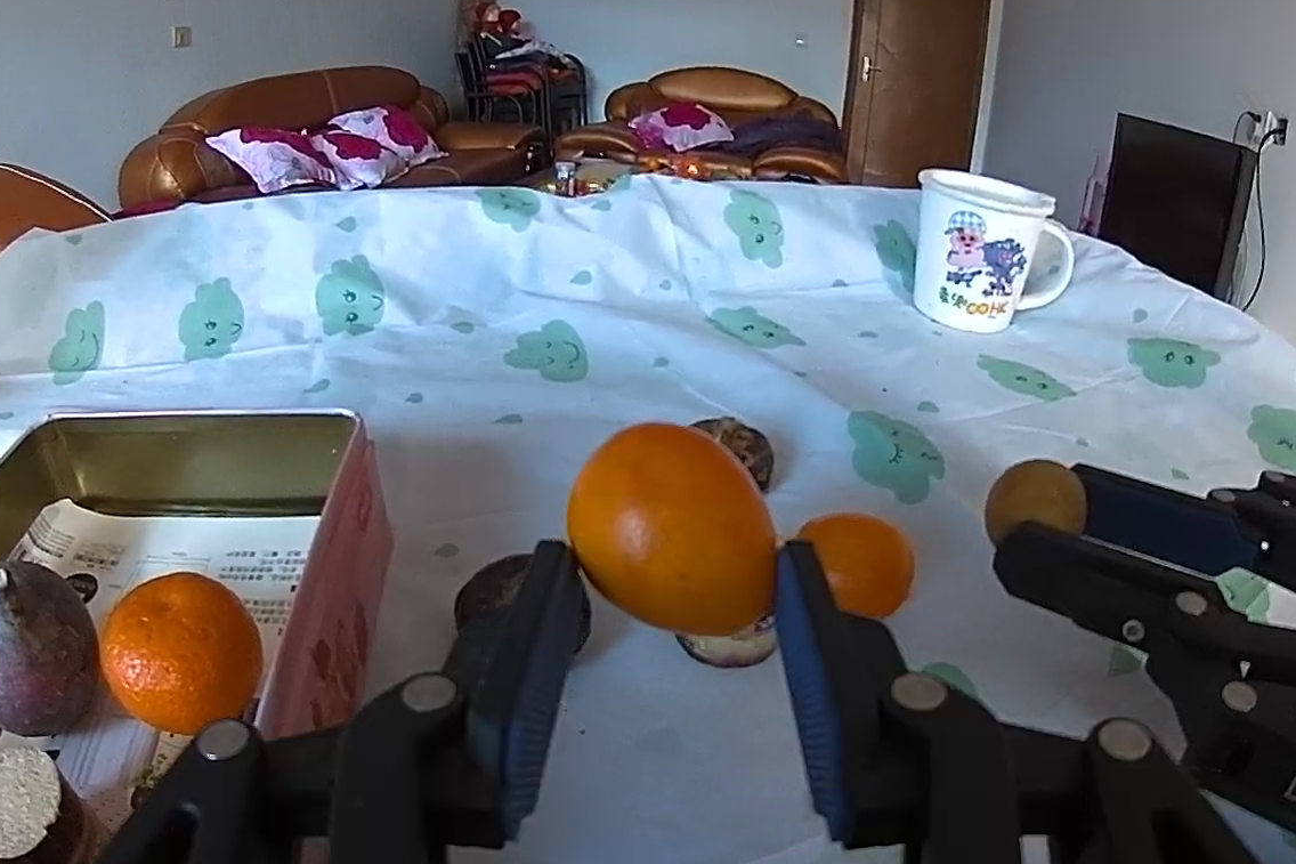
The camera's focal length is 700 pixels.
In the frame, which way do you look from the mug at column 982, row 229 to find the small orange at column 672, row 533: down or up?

down

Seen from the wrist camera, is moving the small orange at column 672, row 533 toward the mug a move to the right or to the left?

right

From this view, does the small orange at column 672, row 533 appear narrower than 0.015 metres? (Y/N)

N

